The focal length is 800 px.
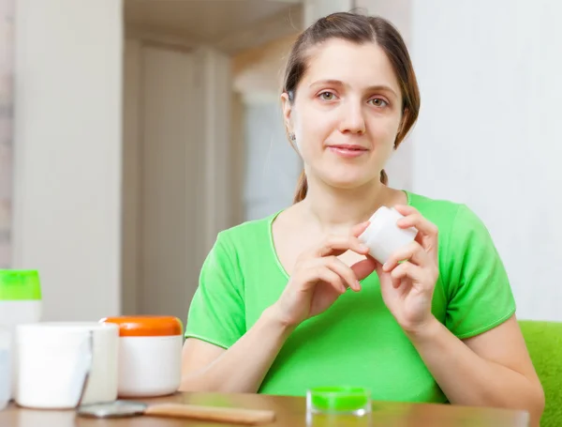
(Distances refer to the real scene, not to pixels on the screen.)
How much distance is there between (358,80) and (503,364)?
0.42 m

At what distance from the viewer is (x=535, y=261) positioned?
2.09m

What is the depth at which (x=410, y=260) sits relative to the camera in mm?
889

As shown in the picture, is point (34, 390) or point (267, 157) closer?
point (34, 390)

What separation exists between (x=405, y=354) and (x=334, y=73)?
393mm

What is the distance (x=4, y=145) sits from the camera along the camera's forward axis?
273cm

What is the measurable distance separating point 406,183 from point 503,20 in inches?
30.0

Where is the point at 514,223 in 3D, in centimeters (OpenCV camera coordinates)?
(64, 3, 221)

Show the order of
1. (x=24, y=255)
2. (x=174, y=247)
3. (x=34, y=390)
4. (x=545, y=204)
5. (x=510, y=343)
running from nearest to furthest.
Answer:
(x=34, y=390), (x=510, y=343), (x=545, y=204), (x=24, y=255), (x=174, y=247)

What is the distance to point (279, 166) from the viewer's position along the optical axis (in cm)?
430

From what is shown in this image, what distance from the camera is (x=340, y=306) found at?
3.61ft

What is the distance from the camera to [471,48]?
8.07 feet

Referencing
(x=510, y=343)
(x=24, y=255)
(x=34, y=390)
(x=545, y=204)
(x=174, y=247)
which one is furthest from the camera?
(x=174, y=247)

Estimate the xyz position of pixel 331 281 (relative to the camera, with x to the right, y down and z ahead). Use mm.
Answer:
(58, 78, 920)

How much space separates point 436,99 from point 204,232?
5.70 feet

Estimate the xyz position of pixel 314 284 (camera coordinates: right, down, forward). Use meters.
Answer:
(0.04, 0.09, 0.97)

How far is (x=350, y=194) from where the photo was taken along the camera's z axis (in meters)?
1.19

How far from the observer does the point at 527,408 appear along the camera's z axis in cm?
100

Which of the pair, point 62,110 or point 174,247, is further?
point 174,247

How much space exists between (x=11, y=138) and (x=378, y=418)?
2.36 metres

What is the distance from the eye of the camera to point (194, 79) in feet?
13.5

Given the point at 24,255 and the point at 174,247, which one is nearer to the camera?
the point at 24,255

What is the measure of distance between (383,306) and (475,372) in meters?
0.17
